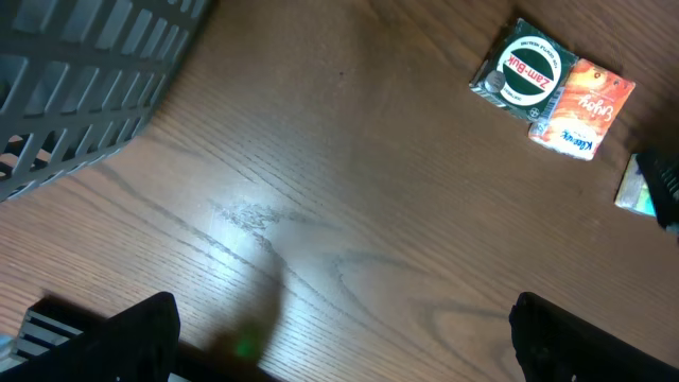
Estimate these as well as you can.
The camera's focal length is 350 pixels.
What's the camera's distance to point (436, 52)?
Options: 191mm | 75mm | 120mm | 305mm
305mm
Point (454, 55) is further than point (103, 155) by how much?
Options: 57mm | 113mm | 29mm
57mm
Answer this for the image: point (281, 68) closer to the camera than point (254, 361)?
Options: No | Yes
Yes
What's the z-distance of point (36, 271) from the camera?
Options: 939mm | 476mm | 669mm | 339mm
339mm
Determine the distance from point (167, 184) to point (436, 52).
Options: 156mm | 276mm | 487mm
276mm
